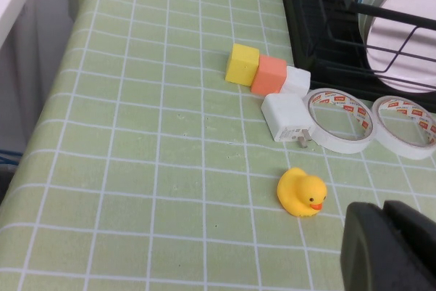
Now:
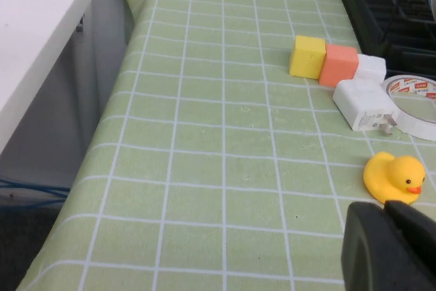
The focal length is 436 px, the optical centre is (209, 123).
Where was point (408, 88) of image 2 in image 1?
[328, 99]
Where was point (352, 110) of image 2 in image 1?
[275, 124]
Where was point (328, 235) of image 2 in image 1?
[241, 243]
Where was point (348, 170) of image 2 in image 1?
[266, 180]
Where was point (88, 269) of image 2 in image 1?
[25, 277]
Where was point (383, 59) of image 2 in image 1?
[309, 73]
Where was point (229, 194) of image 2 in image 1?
[158, 203]
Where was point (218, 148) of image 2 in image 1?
[152, 156]
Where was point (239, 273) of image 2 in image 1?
[160, 280]
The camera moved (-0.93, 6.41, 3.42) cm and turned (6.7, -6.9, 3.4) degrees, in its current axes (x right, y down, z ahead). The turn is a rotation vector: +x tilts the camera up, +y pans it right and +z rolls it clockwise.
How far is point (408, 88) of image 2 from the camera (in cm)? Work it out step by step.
Same point in image 1: (328, 99)
Lens distortion: small
With the camera's turn undone = (328, 99) rotated by (-6.7, 6.9, -3.4) degrees = (386, 141)
Parallax in y = 141 − 88 = 53 px
Pixels from centre = 141 − 123 = 18 px
Depth = (focal length × move down − pixels from centre × move ahead) ÷ parallax = (436 × 6.41 − 18 × 3.42) ÷ 53 = (2794.76 − 61.56) ÷ 53 = 2733.2 ÷ 53 = 51.6 cm
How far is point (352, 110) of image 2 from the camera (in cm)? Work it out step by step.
Same point in image 1: (275, 124)
Lens distortion: small
With the camera's turn undone = (275, 124) rotated by (-6.7, 6.9, -3.4) degrees = (332, 170)
Parallax in y = 170 − 110 = 60 px
Pixels from centre = 170 − 123 = 47 px
Depth = (focal length × move down − pixels from centre × move ahead) ÷ parallax = (436 × 6.41 − 47 × 3.42) ÷ 60 = (2794.76 − 160.74) ÷ 60 = 2634.02 ÷ 60 = 43.9 cm
